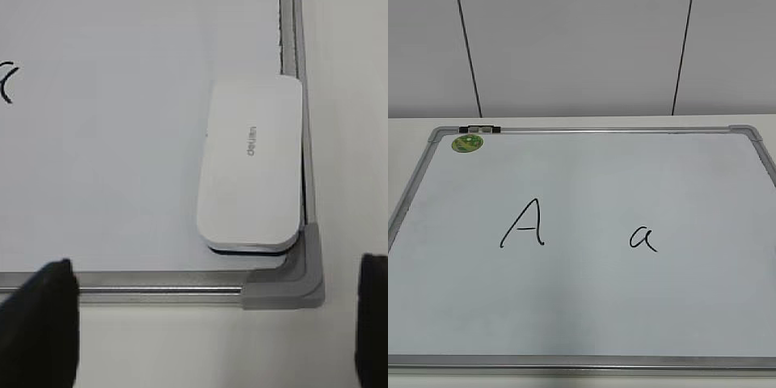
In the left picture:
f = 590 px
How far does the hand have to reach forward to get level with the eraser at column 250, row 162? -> 25.1 cm
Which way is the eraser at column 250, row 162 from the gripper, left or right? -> Right
